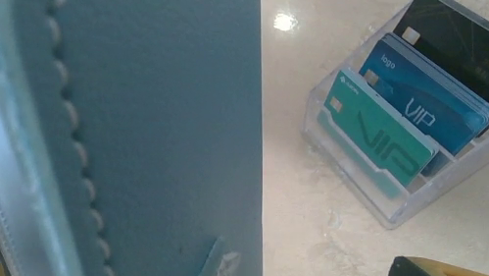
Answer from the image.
Q1. If the blue credit card located at (x=436, y=103) gets towed away from the middle of the image, which side goes first, left or right?
A1. Right.

Q2. Zoomed in at the bottom of this image and scrolling up, which of the blue credit card located at (x=436, y=103) or the teal credit card located at (x=395, y=146) comes into view first?
A2. The teal credit card.

